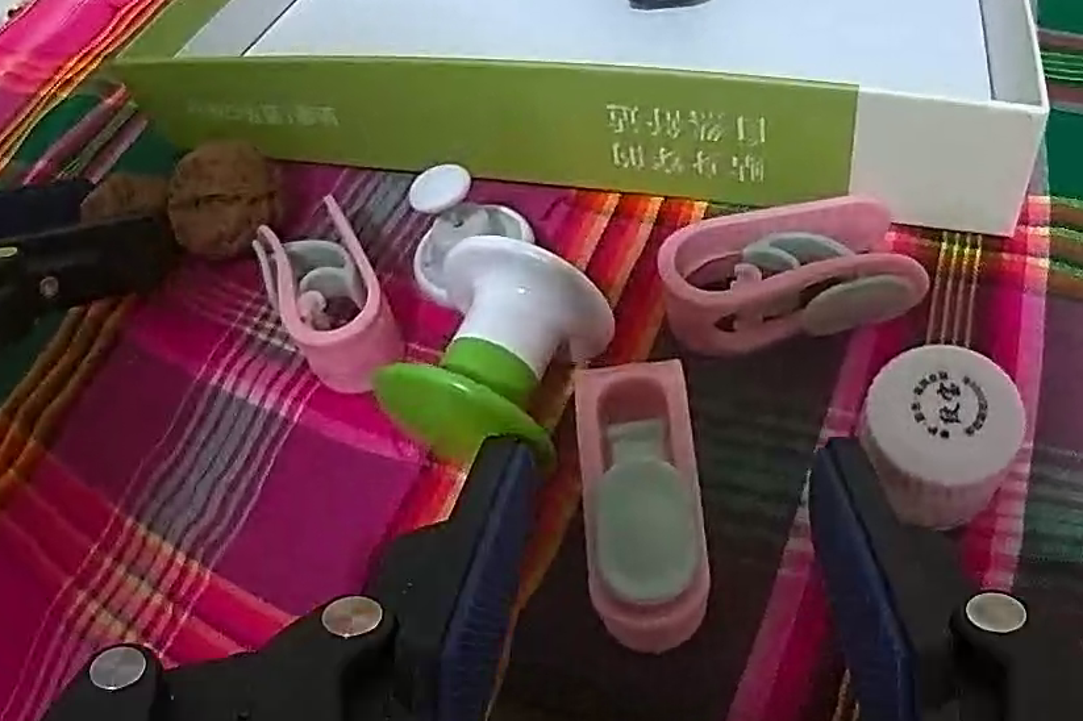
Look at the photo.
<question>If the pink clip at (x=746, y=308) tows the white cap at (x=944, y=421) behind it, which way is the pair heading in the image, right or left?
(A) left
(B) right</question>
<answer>A</answer>
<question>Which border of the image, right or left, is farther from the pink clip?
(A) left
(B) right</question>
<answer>A</answer>
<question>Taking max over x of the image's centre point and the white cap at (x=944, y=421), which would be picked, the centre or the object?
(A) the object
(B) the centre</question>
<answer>A</answer>
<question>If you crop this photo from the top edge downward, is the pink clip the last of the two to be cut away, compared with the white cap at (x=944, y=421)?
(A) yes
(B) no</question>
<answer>B</answer>
